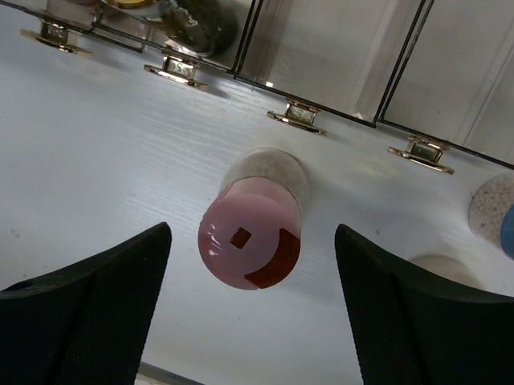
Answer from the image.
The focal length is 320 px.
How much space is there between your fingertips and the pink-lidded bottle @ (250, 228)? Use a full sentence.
The pink-lidded bottle @ (250, 228) is located 1.2 centimetres from the end effector's fingertips.

